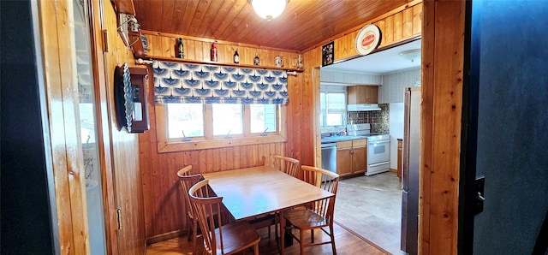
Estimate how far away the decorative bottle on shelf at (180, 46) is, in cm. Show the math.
Edges: (179, 37), (180, 58)
True span ≈ 23.6 cm
Apparent span = √((180 − 179)² + (58 − 37)²) = 21 px
Focal length ≈ 230 px
Depth = focal length × true span / apparent span = 230 × 23.6 / 21 = 258.5 cm
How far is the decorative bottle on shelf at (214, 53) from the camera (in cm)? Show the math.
Edges: (214, 42), (214, 61)
True span ≈ 23.5 cm
Apparent span = 61 − 42 = 19 px
Depth = focal length × true span / apparent span = 230 × 23.5 / 19 = 284.5 cm
